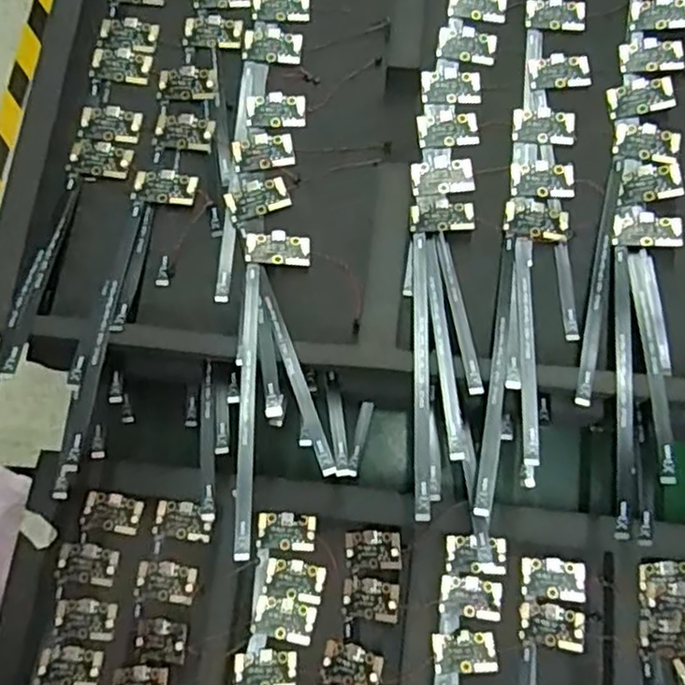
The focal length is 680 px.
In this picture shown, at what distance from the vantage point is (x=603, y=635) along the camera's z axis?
401 mm

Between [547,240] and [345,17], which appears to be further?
[345,17]

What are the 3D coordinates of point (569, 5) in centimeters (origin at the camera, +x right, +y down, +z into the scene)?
(14.7, -21.8, 41.7)

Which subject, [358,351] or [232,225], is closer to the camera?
[358,351]

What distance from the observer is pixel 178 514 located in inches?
17.39

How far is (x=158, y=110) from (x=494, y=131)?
21.0cm

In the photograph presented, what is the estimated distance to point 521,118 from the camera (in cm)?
40.4

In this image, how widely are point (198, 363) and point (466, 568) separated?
0.673 ft

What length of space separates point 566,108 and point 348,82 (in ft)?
0.45

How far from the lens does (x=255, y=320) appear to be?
362 millimetres

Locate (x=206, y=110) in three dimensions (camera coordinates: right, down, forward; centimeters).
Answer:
(-8.5, -14.5, 41.5)

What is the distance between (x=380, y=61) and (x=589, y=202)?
6.21 inches

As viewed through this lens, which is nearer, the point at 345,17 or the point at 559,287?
the point at 559,287

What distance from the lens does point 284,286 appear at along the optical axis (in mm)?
389

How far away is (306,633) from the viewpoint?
1.388 feet

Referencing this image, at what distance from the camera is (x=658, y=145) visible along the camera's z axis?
38.9 cm

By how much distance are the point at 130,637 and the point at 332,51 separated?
1.272 feet

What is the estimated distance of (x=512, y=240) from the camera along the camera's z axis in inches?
15.00

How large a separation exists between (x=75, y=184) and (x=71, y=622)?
26.7cm

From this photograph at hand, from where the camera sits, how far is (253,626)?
1.387 feet

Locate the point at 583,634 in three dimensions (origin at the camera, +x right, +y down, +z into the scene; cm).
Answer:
(14.0, 16.8, 40.1)
